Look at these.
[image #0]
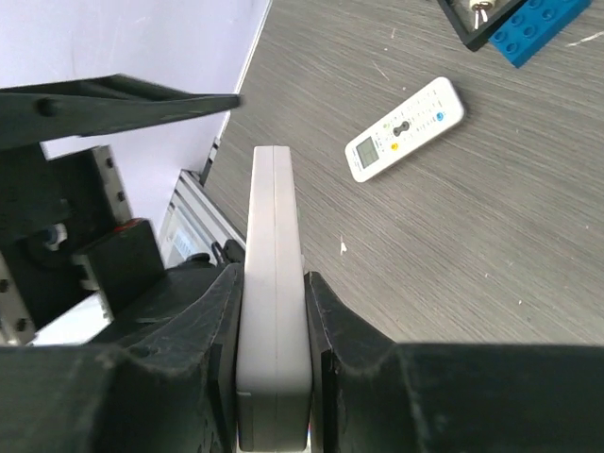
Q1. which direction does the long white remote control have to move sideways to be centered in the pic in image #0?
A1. Left.

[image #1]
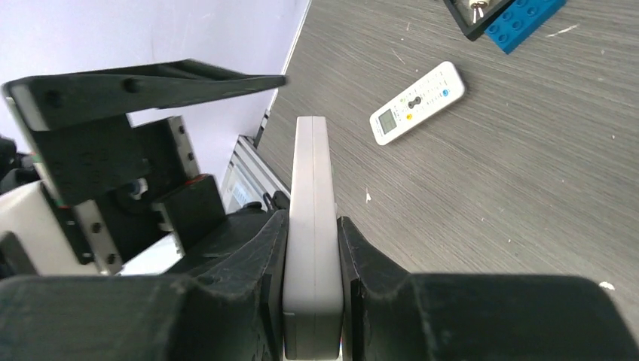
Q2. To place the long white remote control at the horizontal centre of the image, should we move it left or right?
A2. Left.

